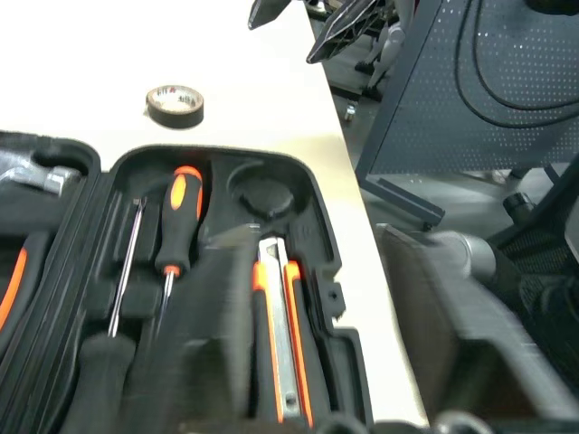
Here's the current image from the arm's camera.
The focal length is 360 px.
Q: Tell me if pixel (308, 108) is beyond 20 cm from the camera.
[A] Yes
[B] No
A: A
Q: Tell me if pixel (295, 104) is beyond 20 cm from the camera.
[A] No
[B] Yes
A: B
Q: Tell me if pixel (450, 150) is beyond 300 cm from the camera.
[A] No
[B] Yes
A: A
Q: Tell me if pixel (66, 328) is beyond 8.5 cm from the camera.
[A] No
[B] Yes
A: B
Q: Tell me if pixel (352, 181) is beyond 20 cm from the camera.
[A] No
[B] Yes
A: B
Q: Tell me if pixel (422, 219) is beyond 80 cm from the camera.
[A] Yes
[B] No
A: A
